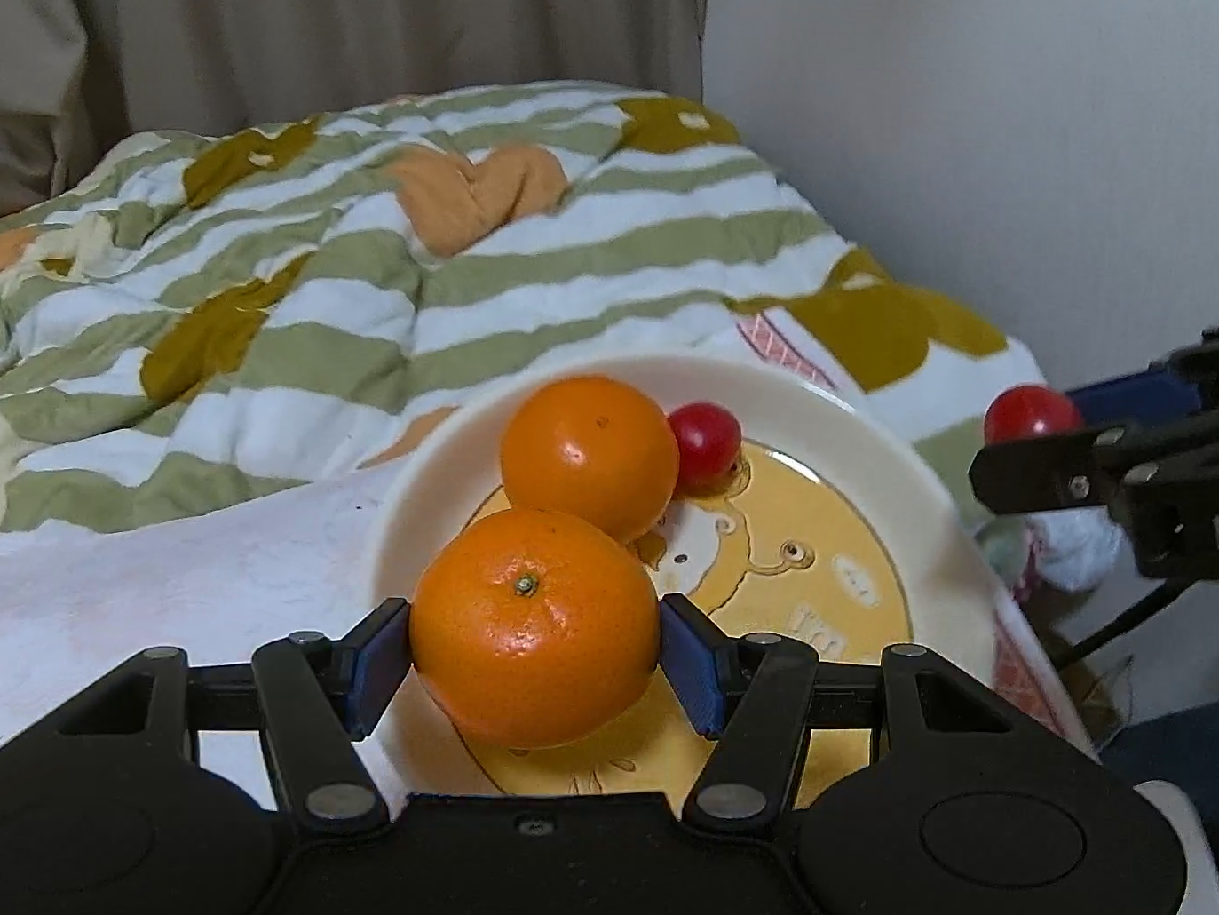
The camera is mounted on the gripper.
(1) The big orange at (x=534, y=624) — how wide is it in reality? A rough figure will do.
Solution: roughly 5 centimeters
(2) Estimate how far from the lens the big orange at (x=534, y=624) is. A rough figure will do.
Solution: roughly 13 centimeters
